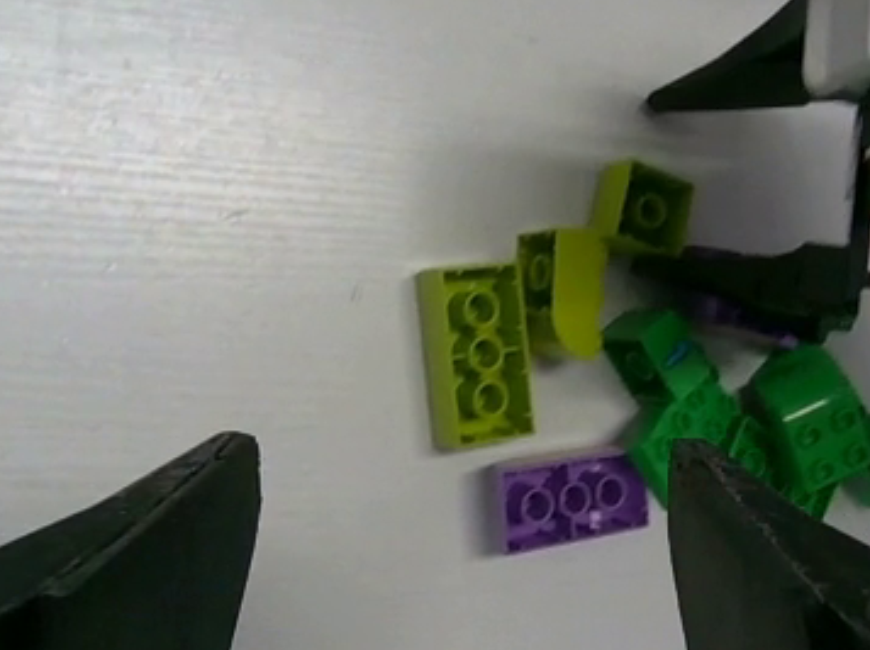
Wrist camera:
Operator: If this photo were placed immediately to the right of another photo, would the purple lego @ (573, 497) be closer to the join than to this photo's outer edge?
Robot: no
Operator: Tearing strips off a print of this image starting at its top, which of the purple lego @ (573, 497) or the yellow-green lego @ (471, 305) is torn away first?
Robot: the yellow-green lego
